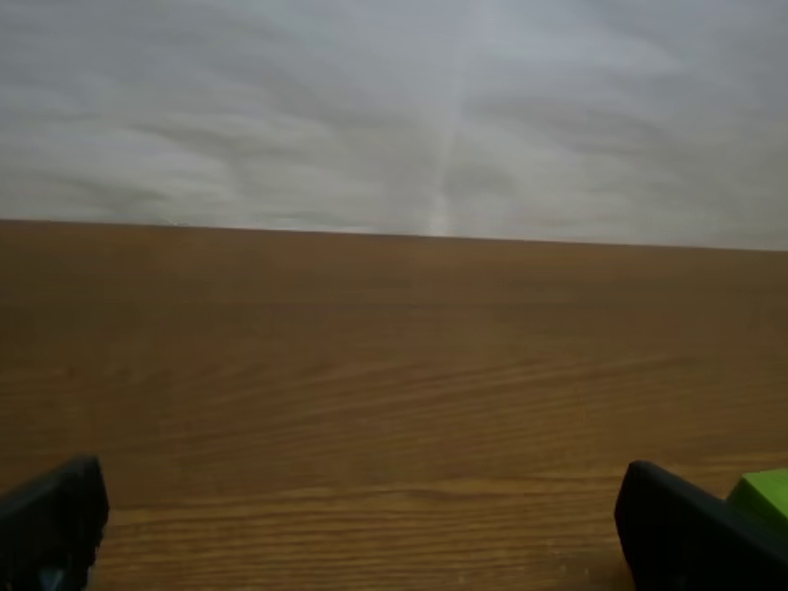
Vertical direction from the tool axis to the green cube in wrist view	down
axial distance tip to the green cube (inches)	3.8
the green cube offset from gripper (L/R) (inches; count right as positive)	6.5
